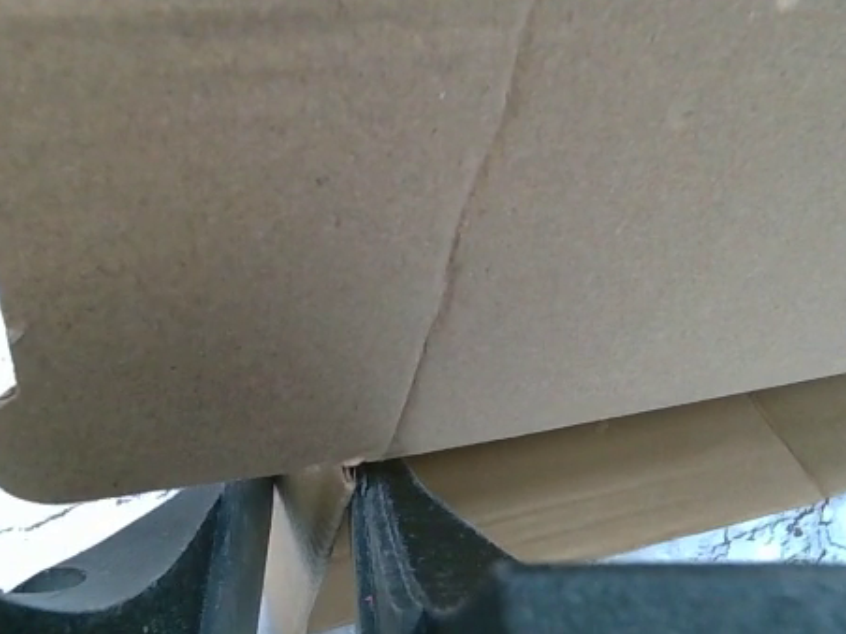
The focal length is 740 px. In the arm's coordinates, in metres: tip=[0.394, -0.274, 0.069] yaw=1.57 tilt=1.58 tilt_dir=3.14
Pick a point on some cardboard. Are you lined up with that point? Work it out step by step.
Cardboard: pixel (362, 174)
Spot straight below the gripper: (284, 560)
Offset right in the picture ≈ -0.004 m
Offset up in the picture ≈ -0.022 m (as if seen from straight overhead; perspective puts the point's pixel above the landing spot)
Picture right, in the arm's axes = (cos(yaw), sin(yaw)) = (cos(1.57), sin(1.57)) = (0.001, 1.000)
Picture up, in the arm's axes = (-sin(yaw), cos(yaw)) = (-1.000, 0.001)
Move = offset right × picture right + offset up × picture up = -0.004 × (0.001, 1.000) + (-0.022) × (-1.000, 0.001) = (0.022, -0.004) m
New position = tip + move = (0.394, -0.274) + (0.022, -0.004) = (0.416, -0.278) m
Distance to move = √(0.022² + (-0.004)²) = 0.022 m
Lined up (within 0.02 m)? 0.022 ≥ 0.02, so no
